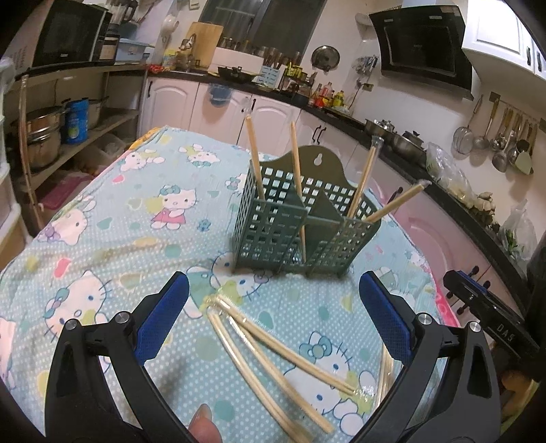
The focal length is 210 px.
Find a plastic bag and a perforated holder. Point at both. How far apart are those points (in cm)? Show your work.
Plastic bag: at (442, 166), depth ≈ 48.6 cm
Perforated holder: at (266, 239), depth ≈ 24.0 cm
Difference in the image plane ≈ 57.1 cm
Depth difference = 48.6 - 24.0 = 24.6 cm
Distance = sqrt(difference in the image plane^2 + depth difference^2) = sqrt(57.1^2 + 24.6^2) = 62.2 cm
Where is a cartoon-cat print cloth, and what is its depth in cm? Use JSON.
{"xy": [160, 213], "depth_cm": 28.8}
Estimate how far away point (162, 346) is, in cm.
14.9
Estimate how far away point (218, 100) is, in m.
1.307
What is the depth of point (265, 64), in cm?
167.1
